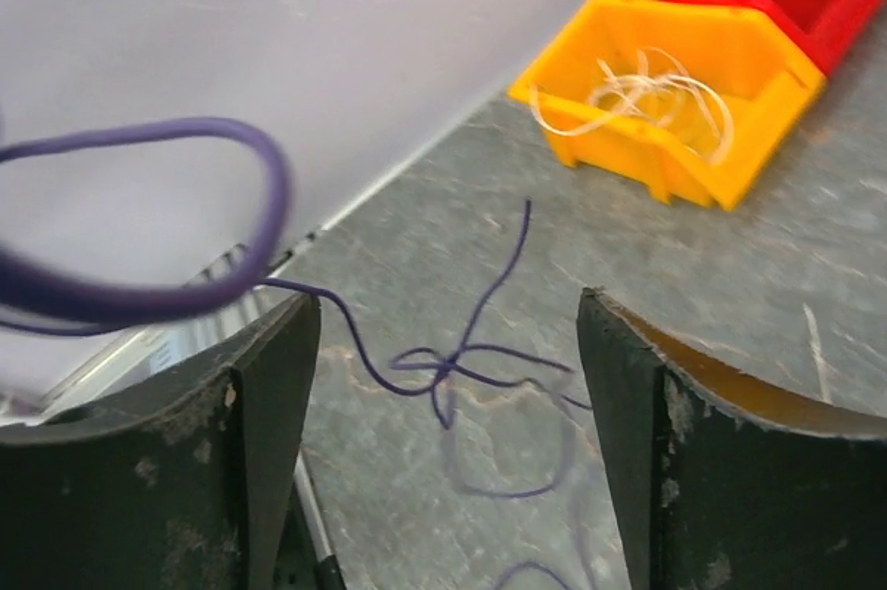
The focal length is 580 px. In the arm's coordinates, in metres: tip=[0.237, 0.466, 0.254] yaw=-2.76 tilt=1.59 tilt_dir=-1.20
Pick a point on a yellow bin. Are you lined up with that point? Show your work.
Yellow bin: pixel (734, 50)
Spot straight below the gripper: (634, 524)
Gap right in the picture ≈ 0.145 m
Gap up in the picture ≈ 0.280 m
Picture right, in the arm's axes = (cos(yaw), sin(yaw)) = (cos(-2.76), sin(-2.76)) = (-0.928, -0.372)
Picture up, in the arm's axes = (-sin(yaw), cos(yaw)) = (0.372, -0.928)
Move = gap right × picture right + gap up × picture up = 0.145 × (-0.928, -0.372) + 0.280 × (0.372, -0.928) = (-0.030, -0.314) m
Target = tip + move = (0.237, 0.466) + (-0.030, -0.314) = (0.207, 0.152) m
Length of the move = √((-0.030)² + (-0.314)²) = 0.315 m
Lined up (within 0.02 m)? 0.315 ≥ 0.02, so no
